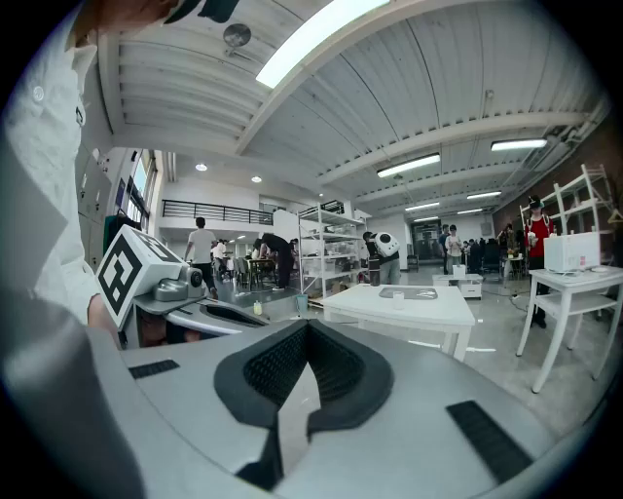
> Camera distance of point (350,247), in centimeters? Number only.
340
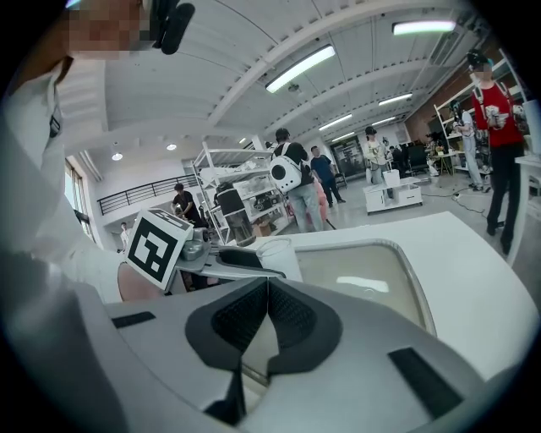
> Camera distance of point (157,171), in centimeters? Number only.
582
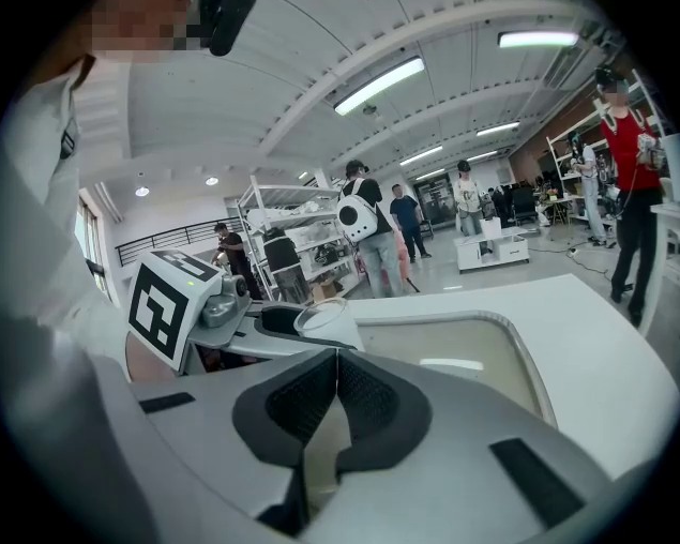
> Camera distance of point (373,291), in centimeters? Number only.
186
